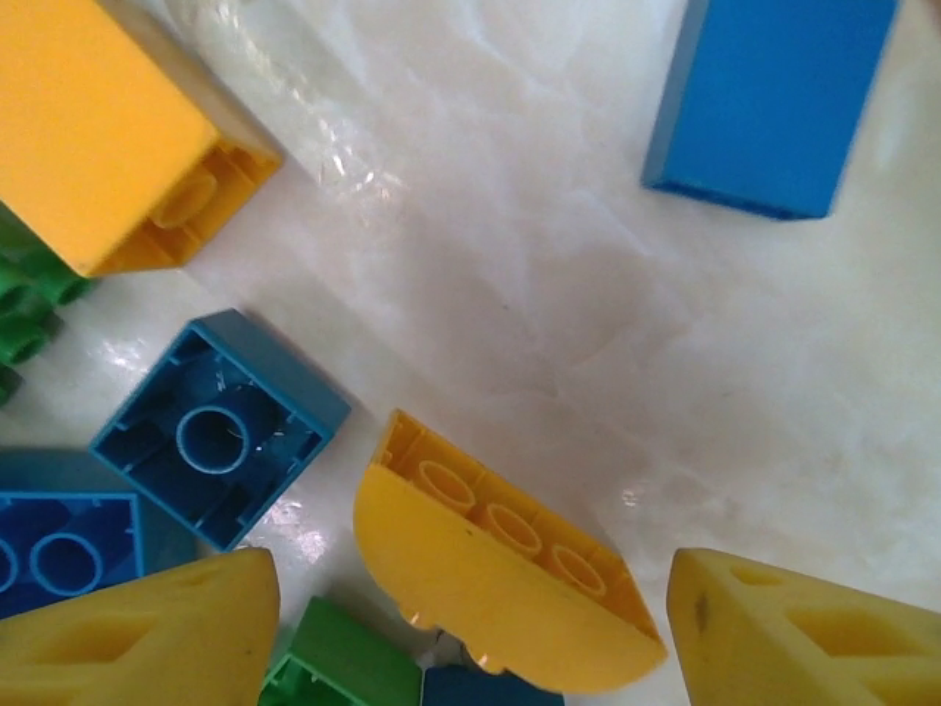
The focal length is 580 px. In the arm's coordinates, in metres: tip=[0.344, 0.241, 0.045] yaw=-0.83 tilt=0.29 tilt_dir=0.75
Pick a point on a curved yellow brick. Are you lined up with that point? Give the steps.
Curved yellow brick: at (493, 567)
Going straight down, the gripper lands at: (474, 558)
Error right in the picture ≈ 0.004 m
Error up in the picture ≈ -0.002 m
Picture right, in the arm's axes = (cos(yaw), sin(yaw)) = (cos(-0.83), sin(-0.83)) = (0.675, -0.738)
Picture up, in the arm's axes = (-sin(yaw), cos(yaw)) = (0.738, 0.675)
Move = error right × picture right + error up × picture up = 0.004 × (0.675, -0.738) + (-0.002) × (0.738, 0.675) = (0.001, -0.004) m
Target = tip + move = (0.344, 0.241) + (0.001, -0.004) = (0.345, 0.237) m
Distance to move = √(0.001² + (-0.004)²) = 0.004 m
Lined up (within 0.02 m)? 0.004 < 0.02, so yes
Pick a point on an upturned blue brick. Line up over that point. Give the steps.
Upturned blue brick: at (221, 427)
Going straight down, the gripper lands at: (474, 558)
Error right in the picture ≈ -0.049 m
Error up in the picture ≈ 0.019 m
Picture right, in the arm's axes = (cos(yaw), sin(yaw)) = (cos(-0.83), sin(-0.83)) = (0.675, -0.738)
Picture up, in the arm's axes = (-sin(yaw), cos(yaw)) = (0.738, 0.675)
Move = error right × picture right + error up × picture up = -0.049 × (0.675, -0.738) + 0.019 × (0.738, 0.675) = (-0.019, 0.049) m
Target = tip + move = (0.344, 0.241) + (-0.019, 0.049) = (0.325, 0.290) m
Distance to move = √((-0.019)² + 0.049²) = 0.053 m
Lined up to begin with (within 0.02 m)? 0.053 ≥ 0.02, so no
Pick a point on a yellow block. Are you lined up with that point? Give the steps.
Yellow block: at (118, 133)
Going straight down, the gripper lands at: (474, 558)
Error right in the picture ≈ -0.052 m
Error up in the picture ≈ 0.069 m
Picture right, in the arm's axes = (cos(yaw), sin(yaw)) = (cos(-0.83), sin(-0.83)) = (0.675, -0.738)
Picture up, in the arm's axes = (-sin(yaw), cos(yaw)) = (0.738, 0.675)
Move = error right × picture right + error up × picture up = -0.052 × (0.675, -0.738) + 0.069 × (0.738, 0.675) = (0.016, 0.085) m
Target = tip + move = (0.344, 0.241) + (0.016, 0.085) = (0.360, 0.326) m
Distance to move = √(0.016² + 0.085²) = 0.086 m
Lined up (within 0.02 m)? 0.086 ≥ 0.02, so no
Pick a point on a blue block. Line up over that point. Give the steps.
Blue block: at (772, 103)
Going straight down, the gripper lands at: (474, 558)
Error right in the picture ≈ 0.052 m
Error up in the picture ≈ 0.077 m
Picture right, in the arm's axes = (cos(yaw), sin(yaw)) = (cos(-0.83), sin(-0.83)) = (0.675, -0.738)
Picture up, in the arm's axes = (-sin(yaw), cos(yaw)) = (0.738, 0.675)
Move = error right × picture right + error up × picture up = 0.052 × (0.675, -0.738) + 0.077 × (0.738, 0.675) = (0.092, 0.014) m
Target = tip + move = (0.344, 0.241) + (0.092, 0.014) = (0.436, 0.255) m
Distance to move = √(0.092² + 0.014²) = 0.093 m
Lined up to begin with (within 0.02 m)? 0.093 ≥ 0.02, so no
